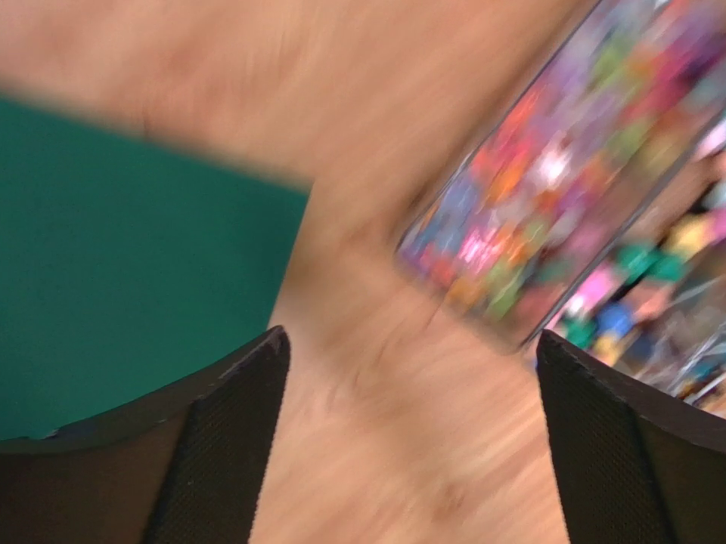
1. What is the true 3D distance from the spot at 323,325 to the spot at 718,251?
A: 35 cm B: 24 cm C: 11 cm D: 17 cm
B
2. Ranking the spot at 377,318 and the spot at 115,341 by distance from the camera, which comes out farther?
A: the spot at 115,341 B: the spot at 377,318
B
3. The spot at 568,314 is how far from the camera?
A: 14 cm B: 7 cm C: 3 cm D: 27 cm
D
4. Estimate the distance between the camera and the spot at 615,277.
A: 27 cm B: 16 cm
A
